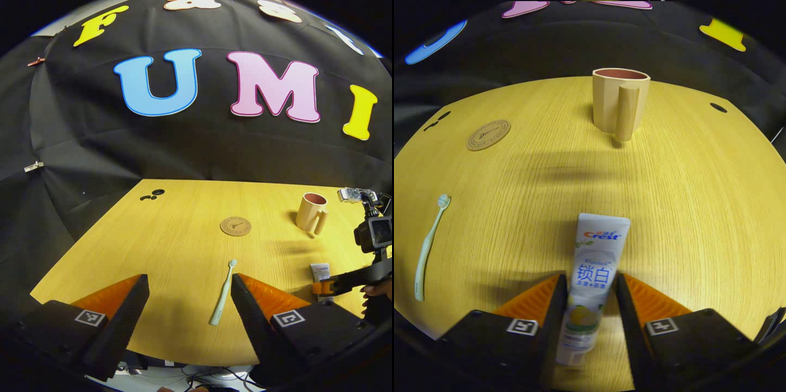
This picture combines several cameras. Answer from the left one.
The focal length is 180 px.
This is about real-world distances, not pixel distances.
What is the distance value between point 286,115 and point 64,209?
3.306ft

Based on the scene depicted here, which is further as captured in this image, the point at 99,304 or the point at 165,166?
the point at 165,166

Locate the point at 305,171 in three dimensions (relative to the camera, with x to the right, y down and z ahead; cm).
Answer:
(47.7, -12.4, 64.4)

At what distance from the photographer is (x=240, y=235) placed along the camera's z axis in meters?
0.440

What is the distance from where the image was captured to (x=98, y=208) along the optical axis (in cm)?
73.5

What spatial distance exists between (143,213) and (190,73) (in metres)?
0.575

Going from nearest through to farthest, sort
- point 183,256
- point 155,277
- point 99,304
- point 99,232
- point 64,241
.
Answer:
point 99,304, point 155,277, point 183,256, point 99,232, point 64,241

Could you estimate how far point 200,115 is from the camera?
1.842 ft

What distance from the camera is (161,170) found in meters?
0.754

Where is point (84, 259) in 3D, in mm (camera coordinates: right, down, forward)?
(-287, 185, 356)

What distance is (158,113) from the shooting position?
55.9 cm

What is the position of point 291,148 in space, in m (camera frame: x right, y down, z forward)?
(0.385, -0.217, 0.599)

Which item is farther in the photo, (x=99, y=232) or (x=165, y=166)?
(x=165, y=166)

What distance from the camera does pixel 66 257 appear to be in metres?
0.352

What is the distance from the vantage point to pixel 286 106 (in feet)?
1.629

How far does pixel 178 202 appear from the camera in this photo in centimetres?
61.8

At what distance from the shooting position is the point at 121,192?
774 mm

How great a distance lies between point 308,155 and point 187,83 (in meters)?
0.562

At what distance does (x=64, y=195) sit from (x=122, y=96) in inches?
20.97

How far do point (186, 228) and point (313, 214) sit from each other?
0.361m

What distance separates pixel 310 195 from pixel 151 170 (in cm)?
63.9

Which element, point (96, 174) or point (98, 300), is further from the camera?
point (96, 174)

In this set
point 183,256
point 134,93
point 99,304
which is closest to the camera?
point 99,304
